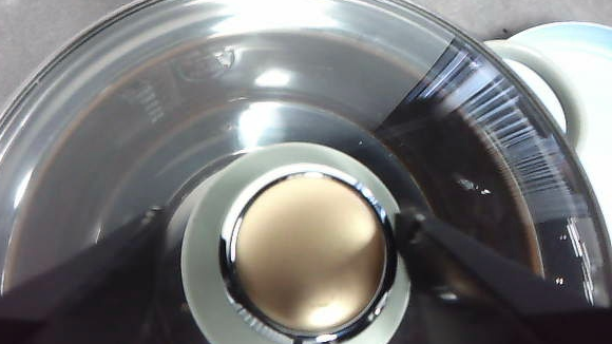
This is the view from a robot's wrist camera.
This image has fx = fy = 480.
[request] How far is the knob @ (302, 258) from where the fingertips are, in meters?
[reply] 0.017 m.
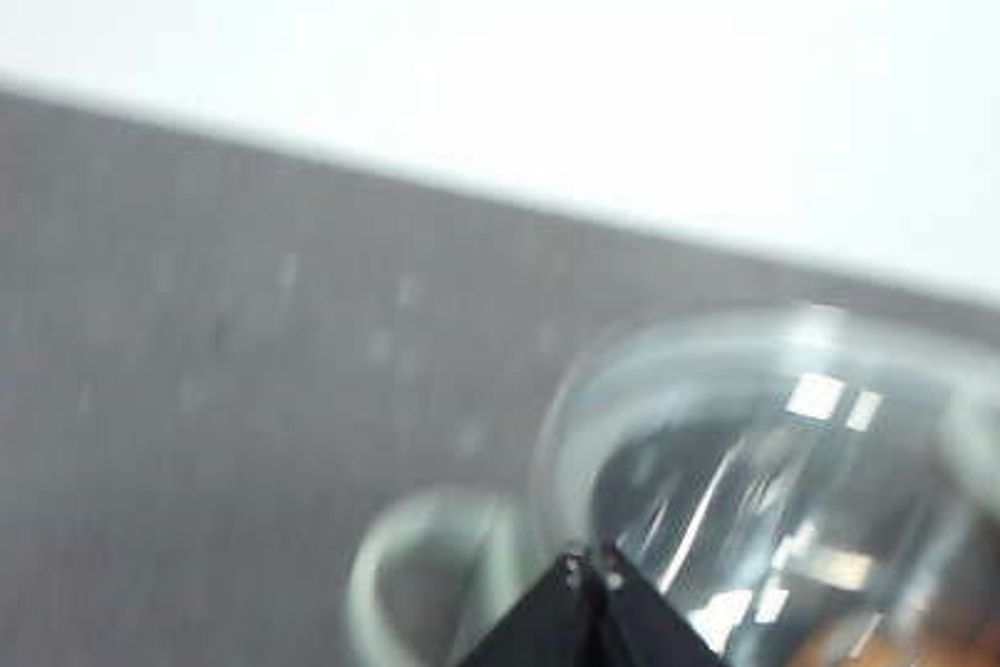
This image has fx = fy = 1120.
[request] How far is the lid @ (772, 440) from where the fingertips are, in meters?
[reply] 0.220 m.
